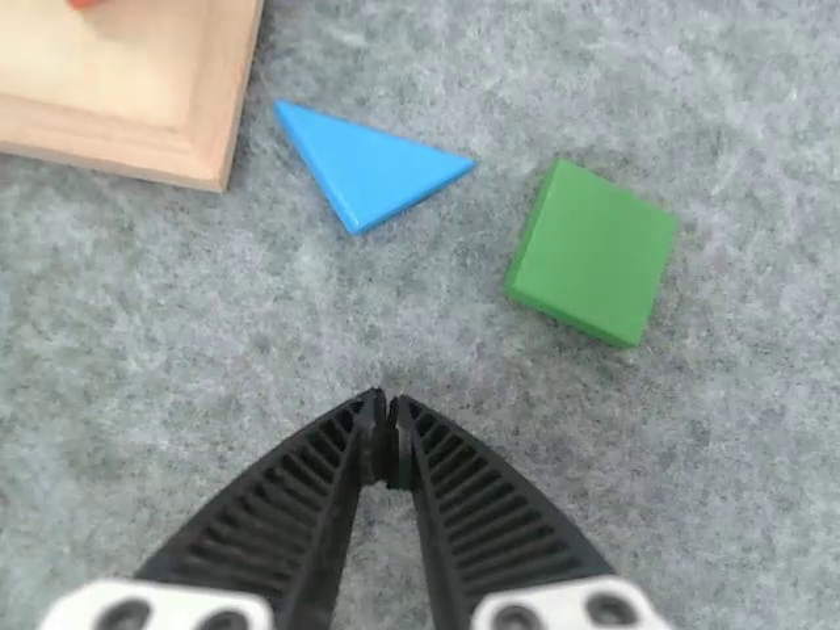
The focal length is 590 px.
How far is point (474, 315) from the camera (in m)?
0.145
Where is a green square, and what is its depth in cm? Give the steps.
Pixel: (593, 251)
Opposite edges: (525, 227), (661, 280)
Apparent size = sqrt((661 - 525)^2 + (280 - 227)^2) = 146 px
Real size ≈ 3.6 cm
Depth = focal length * real size / apparent size = 590 * 3.6 / 146 = 14.5 cm
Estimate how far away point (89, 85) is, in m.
0.131
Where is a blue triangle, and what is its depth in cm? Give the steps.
Pixel: (368, 171)
Opposite edges: (346, 227), (376, 129)
Apparent size = sqrt((376 - 346)^2 + (227 - 129)^2) = 102 px
Real size ≈ 2.4 cm
Depth = focal length * real size / apparent size = 590 * 2.4 / 102 = 13.9 cm
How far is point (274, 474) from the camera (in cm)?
10.1
